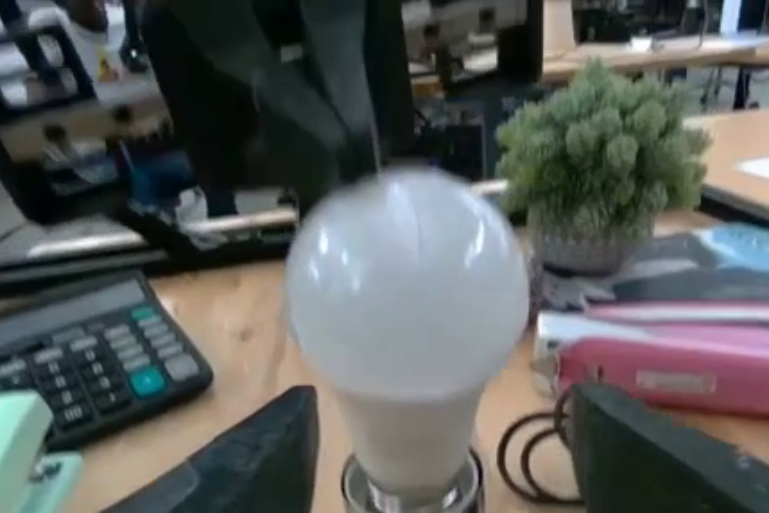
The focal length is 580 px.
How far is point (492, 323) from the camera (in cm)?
12.2
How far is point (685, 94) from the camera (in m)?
0.391
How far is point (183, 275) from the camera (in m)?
0.565
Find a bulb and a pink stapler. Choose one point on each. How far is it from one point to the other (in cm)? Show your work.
Bulb: at (407, 280), depth ≈ 11.5 cm
Pink stapler: at (730, 370), depth ≈ 28.2 cm
Gap in the image plane ≈ 16.8 cm
Depth gap = 28.2 − 11.5 = 16.7 cm
Distance = √(gap in the image plane² + depth gap²) = √(16.8² + 16.7²) = 23.7 cm
